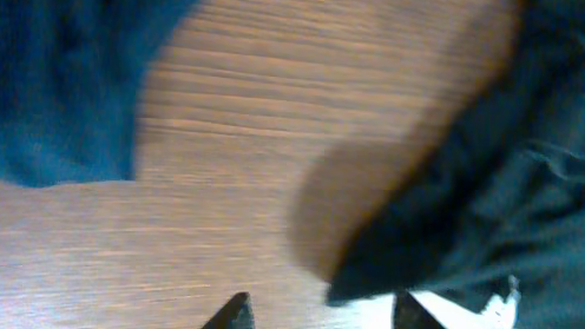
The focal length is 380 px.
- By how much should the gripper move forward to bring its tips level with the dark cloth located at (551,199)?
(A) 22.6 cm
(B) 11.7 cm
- B
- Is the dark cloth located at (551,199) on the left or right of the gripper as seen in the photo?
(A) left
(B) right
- B
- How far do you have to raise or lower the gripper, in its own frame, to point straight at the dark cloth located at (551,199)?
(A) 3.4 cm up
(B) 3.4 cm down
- B
